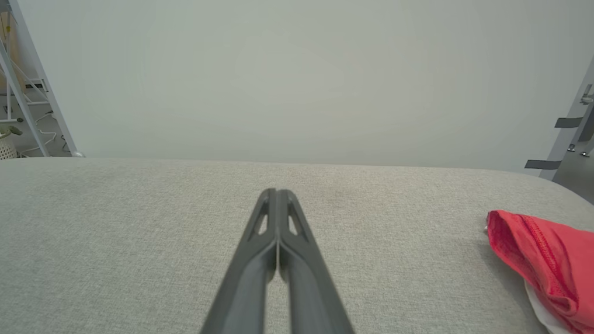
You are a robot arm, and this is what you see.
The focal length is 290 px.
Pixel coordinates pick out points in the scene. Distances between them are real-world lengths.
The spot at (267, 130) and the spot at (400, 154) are 11.9 in apart.
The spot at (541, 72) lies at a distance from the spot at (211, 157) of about 27.6 in.
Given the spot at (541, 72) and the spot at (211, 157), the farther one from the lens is the spot at (211, 157).
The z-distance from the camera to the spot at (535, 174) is 24.9 in.
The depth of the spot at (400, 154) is 26.0 in.
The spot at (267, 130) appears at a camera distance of 26.5 in.
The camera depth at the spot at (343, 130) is 25.5 in.
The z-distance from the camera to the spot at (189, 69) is 24.5 in.
